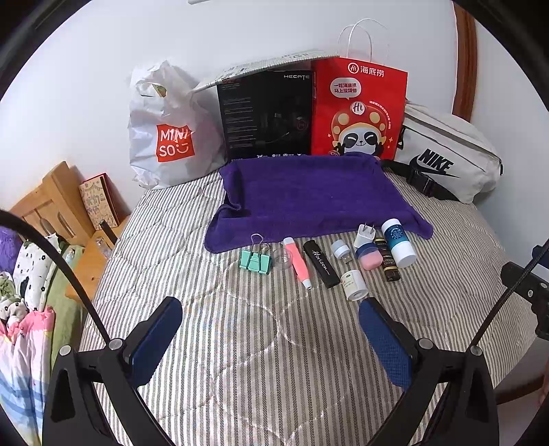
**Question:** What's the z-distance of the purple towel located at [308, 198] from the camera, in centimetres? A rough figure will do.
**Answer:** Roughly 39 cm from the viewpoint.

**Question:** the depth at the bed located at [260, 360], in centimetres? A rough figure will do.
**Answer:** Depth: 21 cm.

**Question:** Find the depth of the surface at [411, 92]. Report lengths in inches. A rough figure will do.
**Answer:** Its depth is about 16 in.

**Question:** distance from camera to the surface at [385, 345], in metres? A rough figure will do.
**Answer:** About 0.07 m.

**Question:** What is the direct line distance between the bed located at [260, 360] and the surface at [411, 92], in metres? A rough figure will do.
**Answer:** roughly 0.75 m

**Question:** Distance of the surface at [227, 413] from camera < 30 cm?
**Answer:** Yes.

